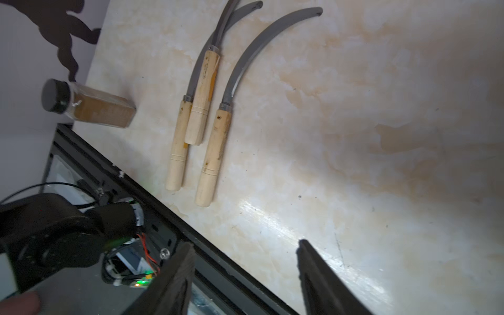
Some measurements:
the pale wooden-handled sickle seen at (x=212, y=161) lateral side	left
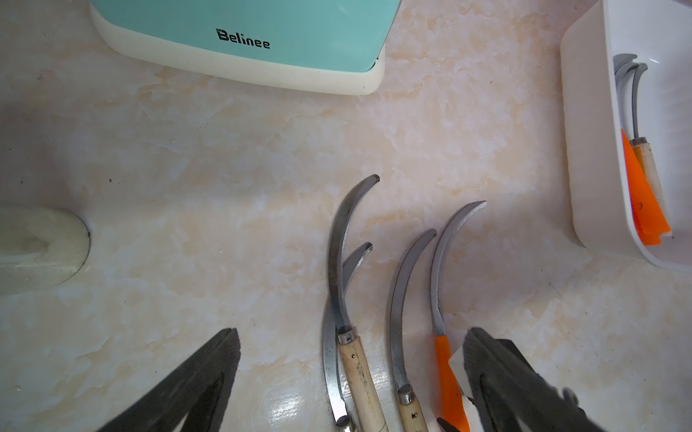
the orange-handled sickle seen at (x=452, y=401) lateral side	right
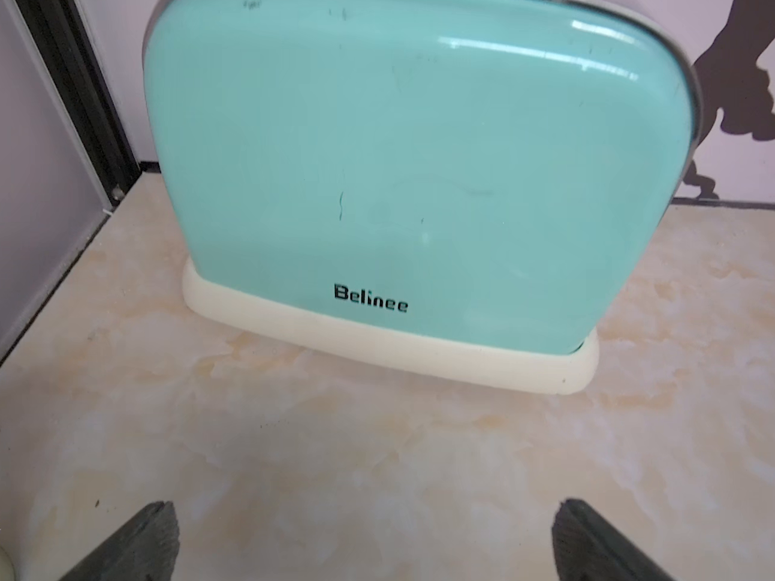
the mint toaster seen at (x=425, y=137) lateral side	right
